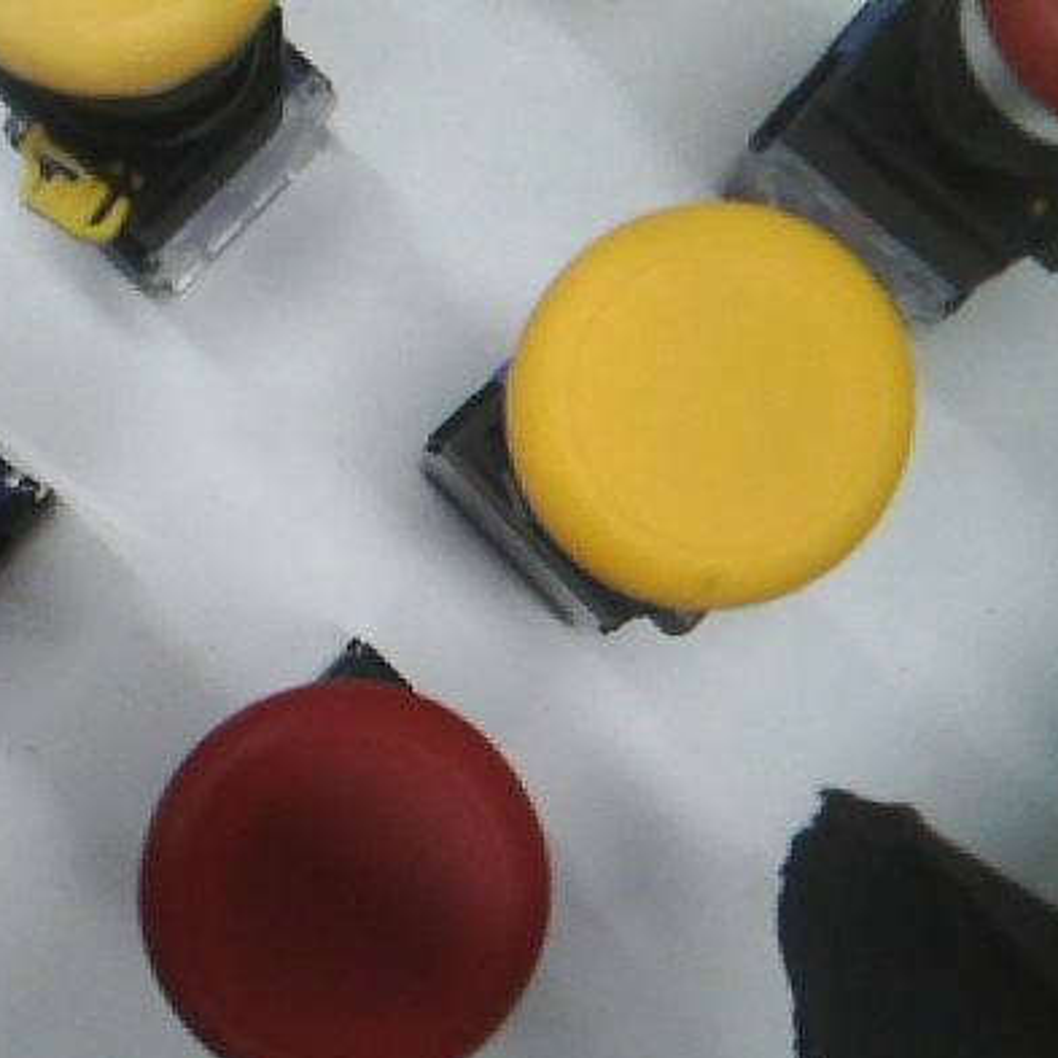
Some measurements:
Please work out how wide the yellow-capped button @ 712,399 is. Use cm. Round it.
4 cm.

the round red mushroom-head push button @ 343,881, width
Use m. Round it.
0.04 m.

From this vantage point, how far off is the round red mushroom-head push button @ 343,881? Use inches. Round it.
5 in.

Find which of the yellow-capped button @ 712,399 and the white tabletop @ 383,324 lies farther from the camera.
The white tabletop.

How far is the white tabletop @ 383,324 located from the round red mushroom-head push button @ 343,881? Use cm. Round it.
10 cm.

